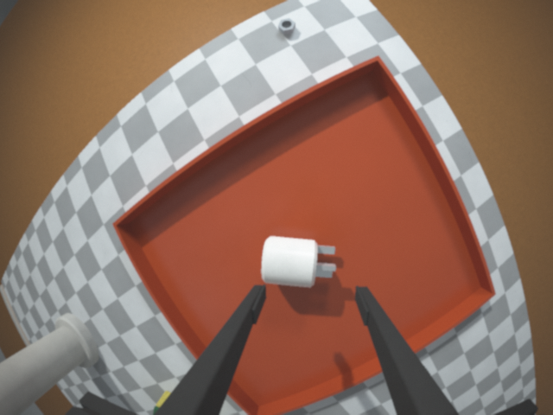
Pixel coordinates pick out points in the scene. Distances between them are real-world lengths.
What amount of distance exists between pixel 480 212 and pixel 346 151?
6.53 inches

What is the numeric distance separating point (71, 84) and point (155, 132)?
69.71 inches

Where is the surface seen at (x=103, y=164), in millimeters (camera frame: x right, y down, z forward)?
(-213, -51, 264)

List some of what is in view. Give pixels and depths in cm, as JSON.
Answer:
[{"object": "nut", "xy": [287, 29], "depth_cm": 22.2}, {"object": "tray", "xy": [327, 192], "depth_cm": 23.1}, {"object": "plug", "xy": [294, 261], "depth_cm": 19.6}]

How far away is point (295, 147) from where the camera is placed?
9.17 inches

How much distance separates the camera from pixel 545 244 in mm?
915

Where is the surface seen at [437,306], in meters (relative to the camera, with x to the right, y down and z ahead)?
(0.170, 0.108, 0.223)

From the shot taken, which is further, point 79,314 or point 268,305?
point 79,314

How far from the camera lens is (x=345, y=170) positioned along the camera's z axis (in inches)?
8.99

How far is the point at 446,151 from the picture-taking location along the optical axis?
0.217 m

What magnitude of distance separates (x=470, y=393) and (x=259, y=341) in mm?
320

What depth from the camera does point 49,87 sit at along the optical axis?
1257mm

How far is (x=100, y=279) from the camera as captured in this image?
274 millimetres

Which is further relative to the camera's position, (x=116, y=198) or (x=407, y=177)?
(x=116, y=198)

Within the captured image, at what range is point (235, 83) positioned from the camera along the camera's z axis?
23.9 centimetres

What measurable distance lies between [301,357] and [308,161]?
204 mm

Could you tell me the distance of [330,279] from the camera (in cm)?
23.6

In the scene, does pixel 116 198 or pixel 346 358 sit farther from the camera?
pixel 116 198
